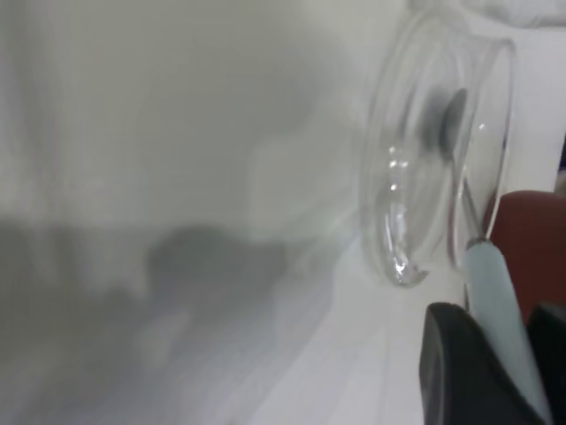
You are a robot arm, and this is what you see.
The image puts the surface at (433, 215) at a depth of 232 millimetres.
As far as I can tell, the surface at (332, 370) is 167 millimetres from the camera.
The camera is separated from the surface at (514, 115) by 363 millimetres.
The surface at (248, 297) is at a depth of 116 millimetres.
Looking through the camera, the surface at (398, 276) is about 208 millimetres away.
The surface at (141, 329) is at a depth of 89 millimetres.
